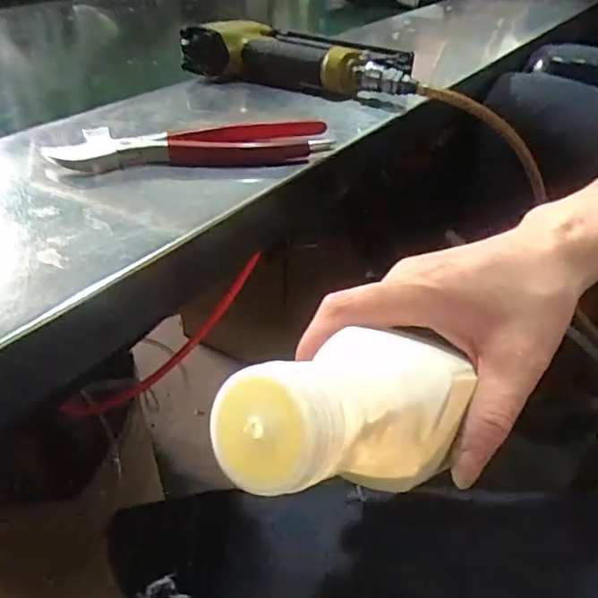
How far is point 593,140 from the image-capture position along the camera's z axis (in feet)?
1.892

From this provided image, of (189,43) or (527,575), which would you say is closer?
(527,575)

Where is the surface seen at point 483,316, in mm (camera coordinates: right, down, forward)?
(83, 8, 251)

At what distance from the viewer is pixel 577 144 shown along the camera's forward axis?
576mm

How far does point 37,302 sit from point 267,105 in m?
0.317

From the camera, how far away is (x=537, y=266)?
0.848ft

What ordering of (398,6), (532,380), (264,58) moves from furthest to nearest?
(398,6) → (264,58) → (532,380)

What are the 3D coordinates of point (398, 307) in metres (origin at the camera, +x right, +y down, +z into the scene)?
(0.045, 0.004, 0.250)

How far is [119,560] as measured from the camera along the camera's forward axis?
0.416 meters

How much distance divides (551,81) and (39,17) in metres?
1.387

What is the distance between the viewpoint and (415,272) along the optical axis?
0.259 metres

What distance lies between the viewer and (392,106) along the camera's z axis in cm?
50.9

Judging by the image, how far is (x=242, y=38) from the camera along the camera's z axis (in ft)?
1.809

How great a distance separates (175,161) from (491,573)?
1.052 feet

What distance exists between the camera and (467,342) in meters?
0.252

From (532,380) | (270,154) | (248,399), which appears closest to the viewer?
(248,399)

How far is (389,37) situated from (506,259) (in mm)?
898

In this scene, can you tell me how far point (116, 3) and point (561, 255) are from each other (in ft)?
4.700

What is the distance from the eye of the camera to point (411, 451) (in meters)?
0.213

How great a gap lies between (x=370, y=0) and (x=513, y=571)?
1199 millimetres

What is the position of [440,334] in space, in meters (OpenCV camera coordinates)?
(0.064, 0.016, 0.253)

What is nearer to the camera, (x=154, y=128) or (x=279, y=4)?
(x=154, y=128)

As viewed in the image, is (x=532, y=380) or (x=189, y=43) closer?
(x=532, y=380)
